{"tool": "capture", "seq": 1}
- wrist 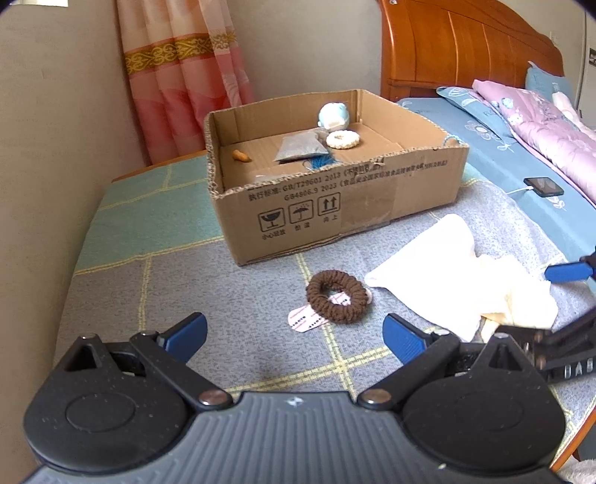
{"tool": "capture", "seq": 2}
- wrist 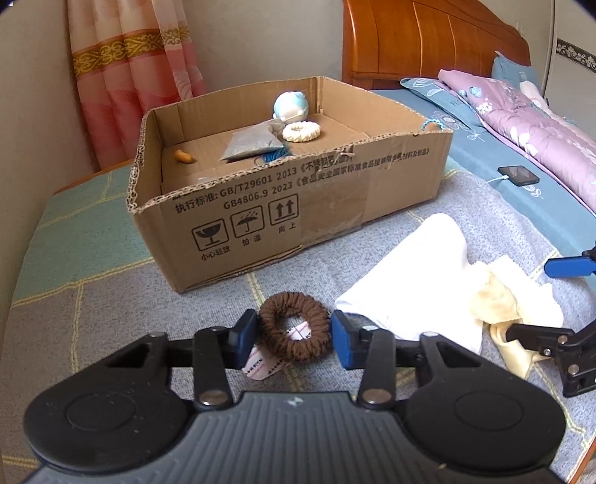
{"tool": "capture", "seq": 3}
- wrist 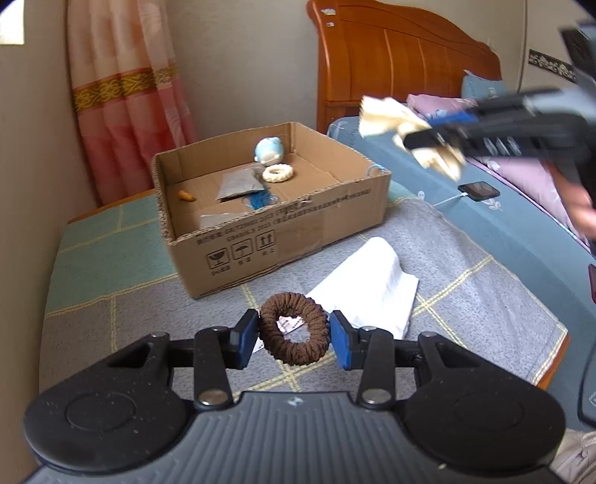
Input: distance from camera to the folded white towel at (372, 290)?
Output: 25.5 centimetres
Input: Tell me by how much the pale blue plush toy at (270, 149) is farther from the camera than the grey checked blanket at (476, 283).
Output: 15.5 centimetres
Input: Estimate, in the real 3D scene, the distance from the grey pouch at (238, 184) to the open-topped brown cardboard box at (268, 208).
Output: 14.5 centimetres
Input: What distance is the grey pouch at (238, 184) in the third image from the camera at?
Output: 37.0 centimetres
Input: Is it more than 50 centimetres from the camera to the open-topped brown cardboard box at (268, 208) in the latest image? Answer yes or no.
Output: no
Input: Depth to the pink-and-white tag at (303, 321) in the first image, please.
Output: 20.6 centimetres
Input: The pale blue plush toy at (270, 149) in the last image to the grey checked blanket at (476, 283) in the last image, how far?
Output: 35.9 centimetres
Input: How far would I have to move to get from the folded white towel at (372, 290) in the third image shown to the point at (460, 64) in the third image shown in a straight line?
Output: 183.4 centimetres
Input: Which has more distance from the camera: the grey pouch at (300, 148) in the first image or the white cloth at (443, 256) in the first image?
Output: the grey pouch
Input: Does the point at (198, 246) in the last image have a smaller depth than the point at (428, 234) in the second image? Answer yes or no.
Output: no
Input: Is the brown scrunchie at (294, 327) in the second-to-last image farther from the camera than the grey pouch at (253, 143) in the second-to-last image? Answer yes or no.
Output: no
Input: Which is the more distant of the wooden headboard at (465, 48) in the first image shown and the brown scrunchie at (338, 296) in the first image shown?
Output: the wooden headboard
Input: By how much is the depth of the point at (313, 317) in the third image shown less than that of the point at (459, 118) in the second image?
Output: 62.1 centimetres
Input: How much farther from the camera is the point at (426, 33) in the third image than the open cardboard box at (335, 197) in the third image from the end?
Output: 83.6 centimetres
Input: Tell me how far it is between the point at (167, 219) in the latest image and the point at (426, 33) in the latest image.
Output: 167.6 centimetres
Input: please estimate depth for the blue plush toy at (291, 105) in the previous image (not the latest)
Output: 32.8 centimetres
